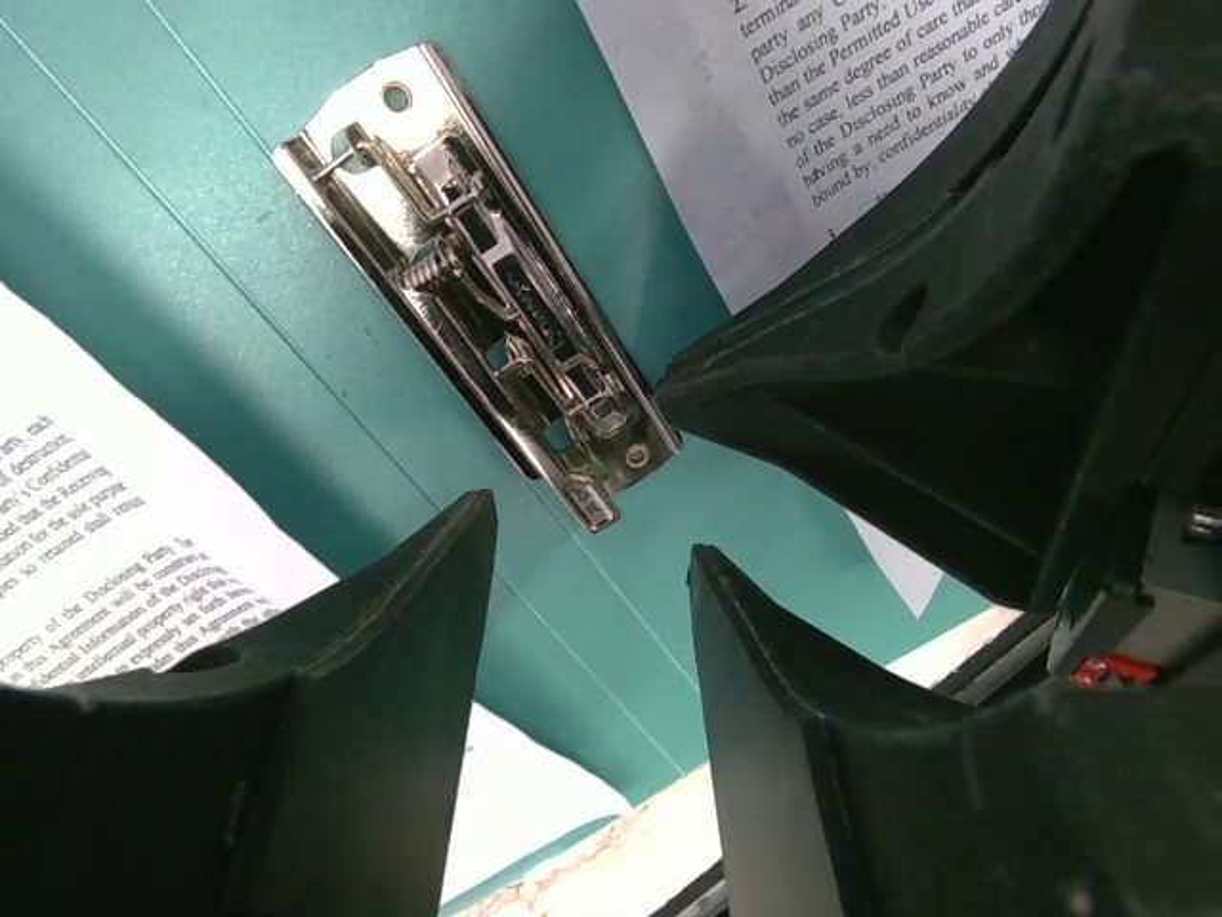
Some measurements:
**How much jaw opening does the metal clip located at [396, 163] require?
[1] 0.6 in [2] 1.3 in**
[2]

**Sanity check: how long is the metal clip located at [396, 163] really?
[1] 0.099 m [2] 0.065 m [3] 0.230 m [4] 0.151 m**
[1]

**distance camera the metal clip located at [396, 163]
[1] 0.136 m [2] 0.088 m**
[1]

